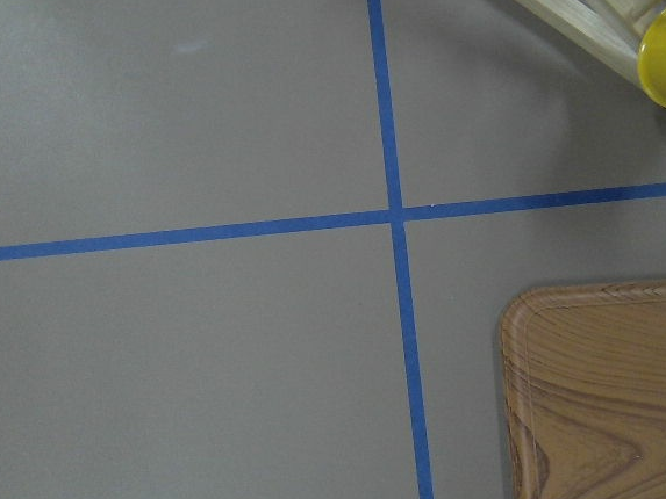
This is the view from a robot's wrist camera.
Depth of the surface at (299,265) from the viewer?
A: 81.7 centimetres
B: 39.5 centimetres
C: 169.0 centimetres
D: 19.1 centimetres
B
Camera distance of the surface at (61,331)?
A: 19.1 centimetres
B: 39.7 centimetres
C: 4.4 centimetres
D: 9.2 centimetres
B
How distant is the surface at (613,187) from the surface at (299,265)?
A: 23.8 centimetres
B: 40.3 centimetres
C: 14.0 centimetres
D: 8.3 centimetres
A
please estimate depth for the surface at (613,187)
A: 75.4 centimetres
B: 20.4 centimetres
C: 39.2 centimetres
C
